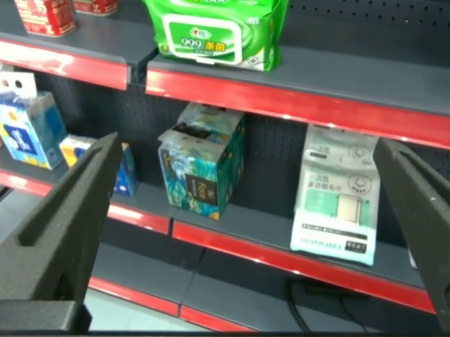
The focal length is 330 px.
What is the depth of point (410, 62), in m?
0.524
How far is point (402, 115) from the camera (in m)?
0.429
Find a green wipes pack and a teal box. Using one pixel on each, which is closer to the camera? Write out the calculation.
Green wipes pack: pixel (218, 24), depth ≈ 43.9 cm
Teal box: pixel (26, 116), depth ≈ 75.1 cm
Depths: 43.9 < 75.1
Closer: green wipes pack
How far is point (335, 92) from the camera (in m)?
0.448
